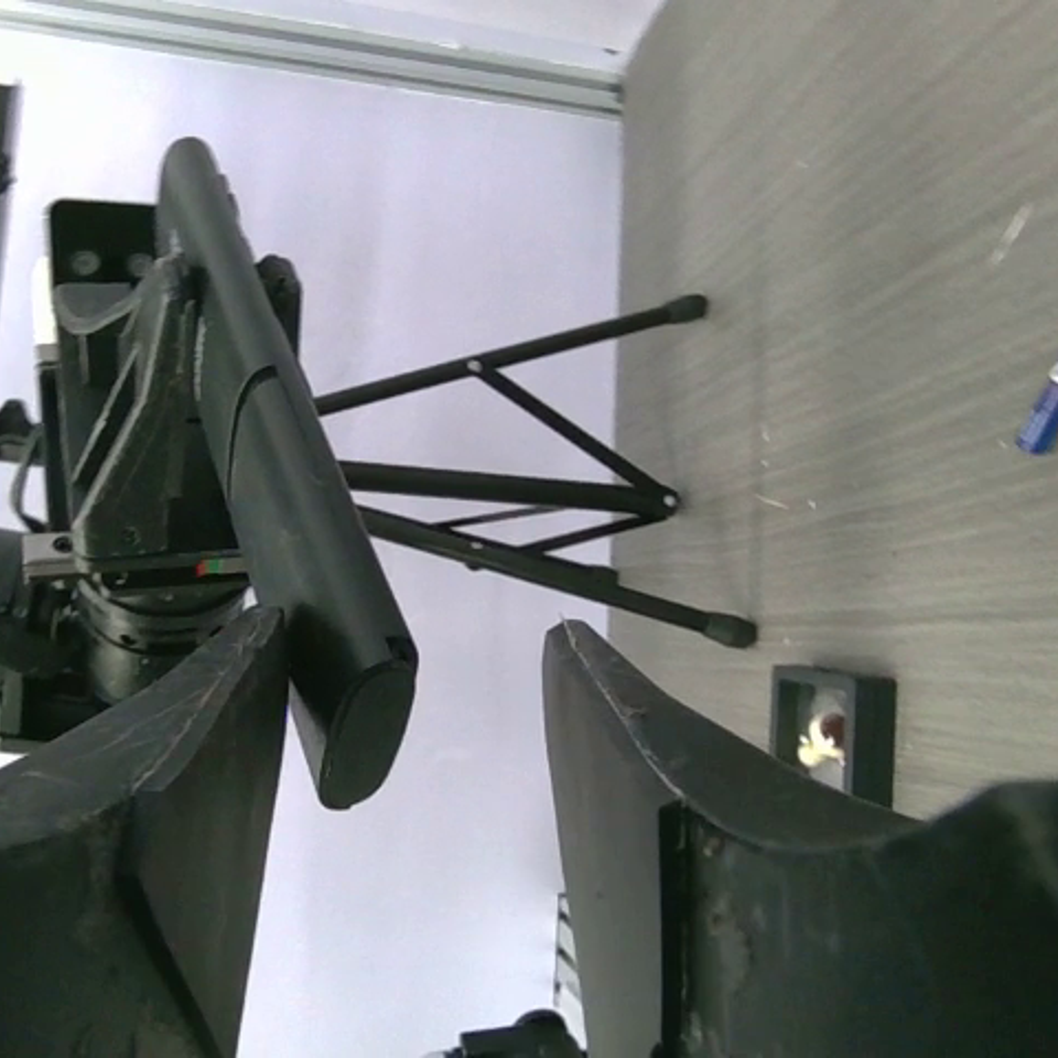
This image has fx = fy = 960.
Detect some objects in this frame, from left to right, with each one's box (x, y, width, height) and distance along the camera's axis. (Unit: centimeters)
1. black tripod: [315, 295, 441, 353], 62.6 cm
2. small black box: [769, 666, 128, 141], 42.3 cm

